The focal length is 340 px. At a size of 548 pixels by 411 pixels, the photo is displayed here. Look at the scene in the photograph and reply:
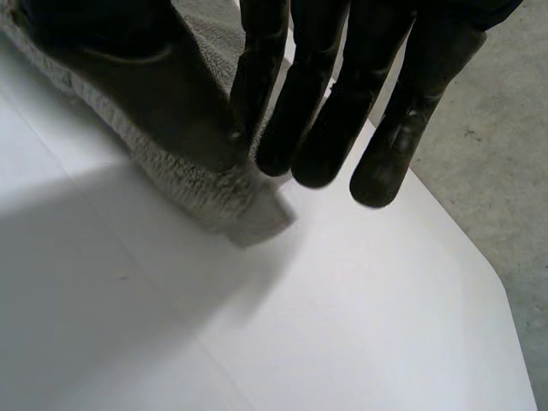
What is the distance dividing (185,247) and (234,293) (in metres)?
0.034

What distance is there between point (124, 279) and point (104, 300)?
0.038ft

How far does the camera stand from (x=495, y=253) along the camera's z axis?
1.894ft

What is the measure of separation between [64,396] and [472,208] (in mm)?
621

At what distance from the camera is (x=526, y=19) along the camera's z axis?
1.524 ft

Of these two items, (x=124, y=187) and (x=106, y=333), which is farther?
(x=124, y=187)

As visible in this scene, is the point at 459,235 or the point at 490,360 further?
the point at 459,235

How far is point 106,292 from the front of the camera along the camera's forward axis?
13.3 cm

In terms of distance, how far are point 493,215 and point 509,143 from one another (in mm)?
120

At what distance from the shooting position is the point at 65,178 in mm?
146

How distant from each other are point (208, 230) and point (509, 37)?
0.541 meters

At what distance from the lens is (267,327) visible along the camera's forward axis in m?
0.175

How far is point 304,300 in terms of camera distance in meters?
0.203

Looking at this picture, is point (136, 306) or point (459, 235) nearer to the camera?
point (136, 306)

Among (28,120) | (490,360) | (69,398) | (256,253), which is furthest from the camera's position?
(490,360)

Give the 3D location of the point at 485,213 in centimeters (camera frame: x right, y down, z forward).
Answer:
(36.3, 1.9, 56.4)

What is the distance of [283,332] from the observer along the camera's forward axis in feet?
0.591

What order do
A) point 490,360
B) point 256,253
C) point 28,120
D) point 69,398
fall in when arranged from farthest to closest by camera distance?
point 490,360 → point 256,253 → point 28,120 → point 69,398

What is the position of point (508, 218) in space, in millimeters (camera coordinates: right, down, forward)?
(391, 27, 551)

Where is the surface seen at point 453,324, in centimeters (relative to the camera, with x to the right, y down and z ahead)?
(18.0, 12.0, 33.1)

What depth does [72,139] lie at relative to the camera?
0.157 m

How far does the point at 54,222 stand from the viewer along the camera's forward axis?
134 millimetres

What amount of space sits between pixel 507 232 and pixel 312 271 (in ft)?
1.634
